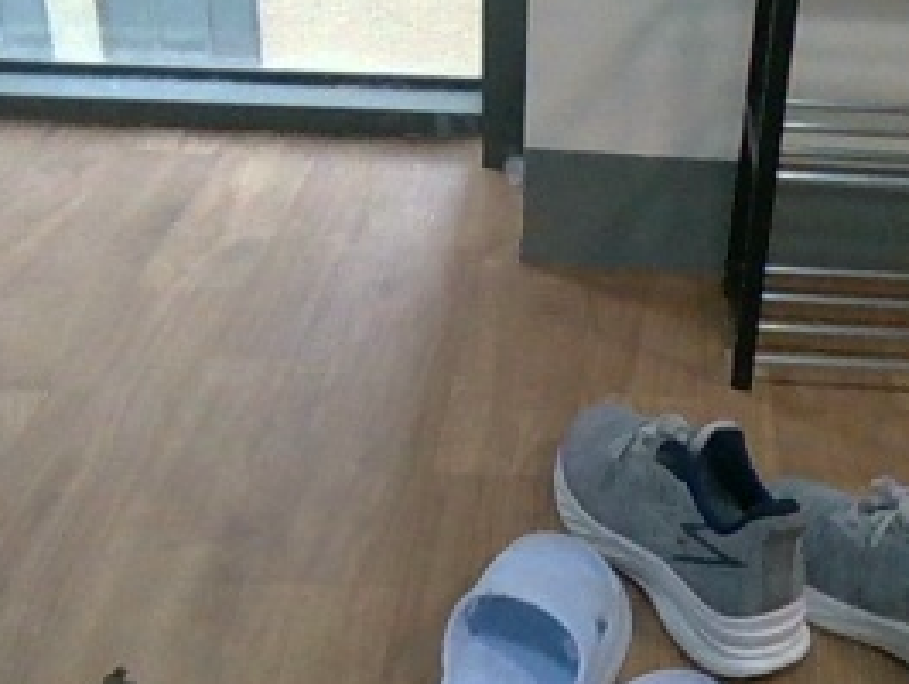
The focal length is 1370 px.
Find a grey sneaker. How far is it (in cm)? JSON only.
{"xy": [664, 494], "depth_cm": 89.0}
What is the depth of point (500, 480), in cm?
104.0
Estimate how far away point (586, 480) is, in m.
0.93
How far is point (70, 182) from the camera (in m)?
1.59
